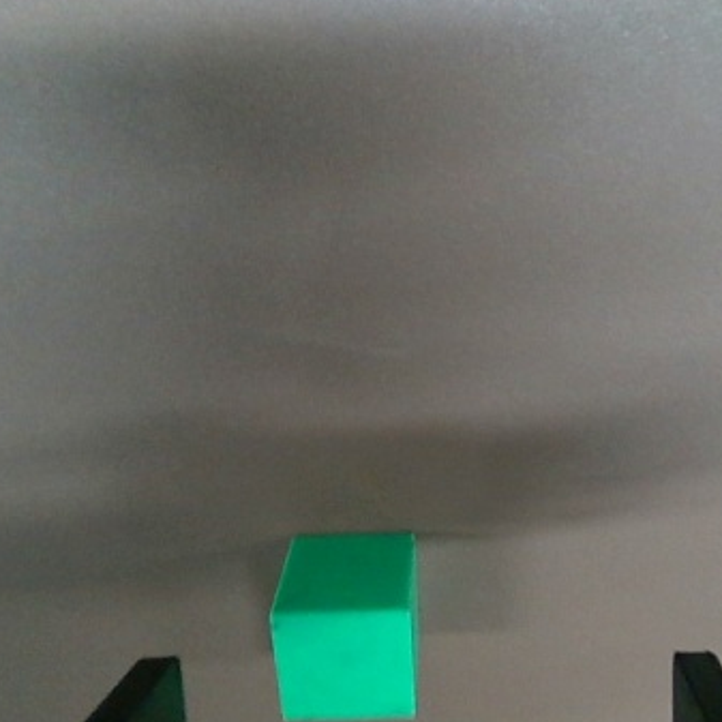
By how much, and which way, is the green cube off to the side of the gripper, in millimetres?
left by 24

how far forward along the tool axis is the green cube relative to the finger tips
Give it in millimetres.
41

